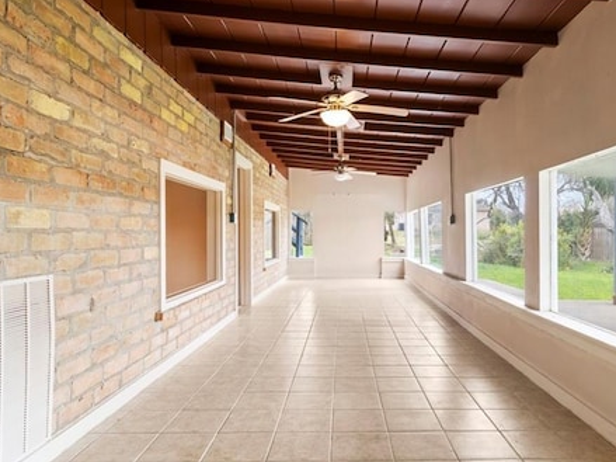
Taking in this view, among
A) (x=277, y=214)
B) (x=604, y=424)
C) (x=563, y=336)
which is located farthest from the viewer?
(x=277, y=214)

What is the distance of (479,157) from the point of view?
15.6 feet

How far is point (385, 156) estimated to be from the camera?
8.42m

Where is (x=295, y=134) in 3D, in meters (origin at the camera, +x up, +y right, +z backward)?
(1.71, -0.19, -7.04)

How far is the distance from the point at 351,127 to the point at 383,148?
10.5ft

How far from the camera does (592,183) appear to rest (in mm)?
2813

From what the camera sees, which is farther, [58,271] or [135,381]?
[135,381]

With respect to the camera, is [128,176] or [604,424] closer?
[604,424]

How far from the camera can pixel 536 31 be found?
9.71ft

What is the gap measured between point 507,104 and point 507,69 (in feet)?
1.42

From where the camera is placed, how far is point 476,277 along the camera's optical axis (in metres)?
5.37

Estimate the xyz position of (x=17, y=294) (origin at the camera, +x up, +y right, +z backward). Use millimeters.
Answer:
(-310, -1423, -2143)

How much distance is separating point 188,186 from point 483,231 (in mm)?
3761

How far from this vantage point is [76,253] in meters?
2.58

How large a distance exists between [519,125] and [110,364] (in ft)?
13.1

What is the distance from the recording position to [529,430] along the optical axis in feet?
8.15

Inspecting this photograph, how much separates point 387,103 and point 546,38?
222cm

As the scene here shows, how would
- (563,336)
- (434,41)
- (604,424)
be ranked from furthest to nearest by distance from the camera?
1. (434,41)
2. (563,336)
3. (604,424)

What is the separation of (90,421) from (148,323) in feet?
2.80

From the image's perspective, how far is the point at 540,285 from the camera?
3.32 metres

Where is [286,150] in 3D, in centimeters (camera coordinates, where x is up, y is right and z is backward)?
(177, -42, -884)

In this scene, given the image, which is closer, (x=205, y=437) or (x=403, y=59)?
(x=205, y=437)

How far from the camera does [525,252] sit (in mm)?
3590
